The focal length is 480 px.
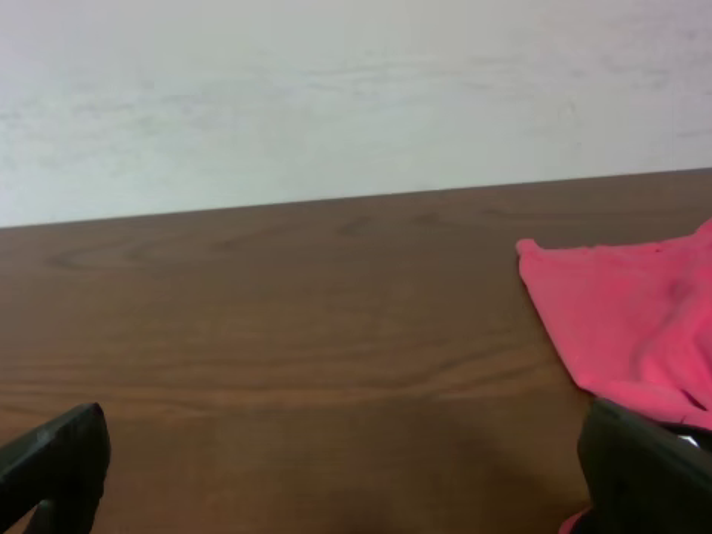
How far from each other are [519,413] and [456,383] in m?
0.047

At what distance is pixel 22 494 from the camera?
0.070 metres

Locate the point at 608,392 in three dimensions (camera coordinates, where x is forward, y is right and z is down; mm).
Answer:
(326, 169, 84)

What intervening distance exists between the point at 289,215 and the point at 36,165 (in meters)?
0.324

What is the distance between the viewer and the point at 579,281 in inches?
17.40

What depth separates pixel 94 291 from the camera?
498mm

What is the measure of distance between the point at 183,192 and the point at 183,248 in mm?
85

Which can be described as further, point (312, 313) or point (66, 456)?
point (312, 313)

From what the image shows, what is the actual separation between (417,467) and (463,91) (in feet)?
1.424

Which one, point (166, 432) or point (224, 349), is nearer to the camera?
point (166, 432)

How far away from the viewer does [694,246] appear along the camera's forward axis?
465 millimetres

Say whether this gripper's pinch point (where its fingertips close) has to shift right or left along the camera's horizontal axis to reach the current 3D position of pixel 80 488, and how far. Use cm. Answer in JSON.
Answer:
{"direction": "left", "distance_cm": 4.6}

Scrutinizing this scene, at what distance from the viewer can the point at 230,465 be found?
0.299 metres

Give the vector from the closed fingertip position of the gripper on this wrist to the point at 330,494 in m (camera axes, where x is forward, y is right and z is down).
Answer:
(0.182, -0.012, 0.097)

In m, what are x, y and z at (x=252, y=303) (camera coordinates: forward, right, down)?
(0.456, -0.098, 0.035)

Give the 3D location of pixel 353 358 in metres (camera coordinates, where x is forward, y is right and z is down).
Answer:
(0.378, -0.002, 0.071)

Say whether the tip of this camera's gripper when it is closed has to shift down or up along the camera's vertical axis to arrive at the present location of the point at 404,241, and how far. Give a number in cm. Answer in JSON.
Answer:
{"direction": "up", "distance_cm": 6.4}

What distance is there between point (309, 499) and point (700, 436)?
22.3 cm

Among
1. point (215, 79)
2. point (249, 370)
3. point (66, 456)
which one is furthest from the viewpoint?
point (215, 79)

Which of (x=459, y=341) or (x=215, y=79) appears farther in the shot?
(x=215, y=79)

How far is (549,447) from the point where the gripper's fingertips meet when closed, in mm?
246

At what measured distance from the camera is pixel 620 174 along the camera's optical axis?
0.636 metres

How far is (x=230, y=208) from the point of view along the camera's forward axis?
2.194 ft

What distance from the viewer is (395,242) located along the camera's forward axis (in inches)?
21.42

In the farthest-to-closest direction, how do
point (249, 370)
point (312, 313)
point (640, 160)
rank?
point (640, 160) > point (312, 313) > point (249, 370)

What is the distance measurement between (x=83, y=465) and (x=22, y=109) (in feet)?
2.044

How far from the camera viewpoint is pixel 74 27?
0.510 m
